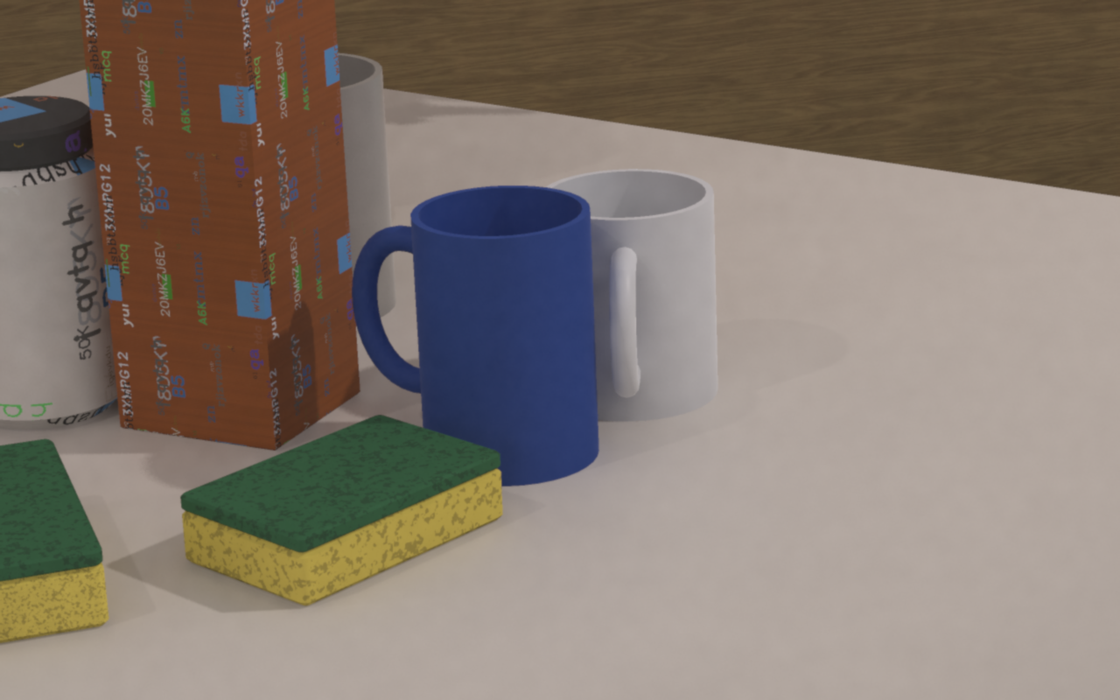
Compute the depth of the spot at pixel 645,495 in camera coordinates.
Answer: Approximately 1.081 m.
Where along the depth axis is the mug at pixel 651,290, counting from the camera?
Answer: Approximately 1.135 m.
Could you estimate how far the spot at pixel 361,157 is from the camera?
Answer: Approximately 1.253 m.
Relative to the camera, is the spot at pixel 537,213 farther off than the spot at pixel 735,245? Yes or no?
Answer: No.
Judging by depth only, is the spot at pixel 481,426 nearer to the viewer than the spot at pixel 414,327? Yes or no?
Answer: Yes.
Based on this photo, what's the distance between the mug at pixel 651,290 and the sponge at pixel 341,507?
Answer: Approximately 0.183 m.
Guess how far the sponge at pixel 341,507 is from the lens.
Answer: Approximately 1.013 m.
